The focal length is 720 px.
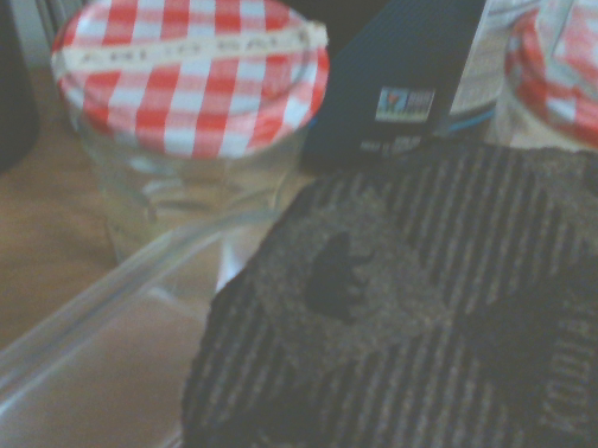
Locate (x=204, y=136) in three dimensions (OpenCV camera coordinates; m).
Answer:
(-0.016, -0.015, 0.121)

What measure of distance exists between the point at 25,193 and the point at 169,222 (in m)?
0.058

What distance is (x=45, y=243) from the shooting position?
169mm

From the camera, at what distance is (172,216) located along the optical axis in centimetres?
13.9

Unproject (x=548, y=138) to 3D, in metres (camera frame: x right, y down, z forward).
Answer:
(0.045, -0.016, 0.132)

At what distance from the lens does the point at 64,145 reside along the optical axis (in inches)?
7.49

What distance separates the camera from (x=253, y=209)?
14.3 cm

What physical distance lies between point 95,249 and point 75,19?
0.189ft

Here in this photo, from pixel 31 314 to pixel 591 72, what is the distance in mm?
124

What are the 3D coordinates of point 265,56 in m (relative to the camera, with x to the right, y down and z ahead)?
(-0.006, -0.031, 0.132)

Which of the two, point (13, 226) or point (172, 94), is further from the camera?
point (13, 226)

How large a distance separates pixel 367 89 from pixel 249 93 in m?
0.038

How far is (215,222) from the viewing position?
5.49 inches

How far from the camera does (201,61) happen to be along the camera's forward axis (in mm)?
129

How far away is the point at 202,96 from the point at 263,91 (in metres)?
0.011

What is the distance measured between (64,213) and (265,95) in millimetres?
74

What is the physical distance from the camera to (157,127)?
0.392 ft

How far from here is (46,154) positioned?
0.616 ft

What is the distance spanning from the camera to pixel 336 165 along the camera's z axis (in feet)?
0.571
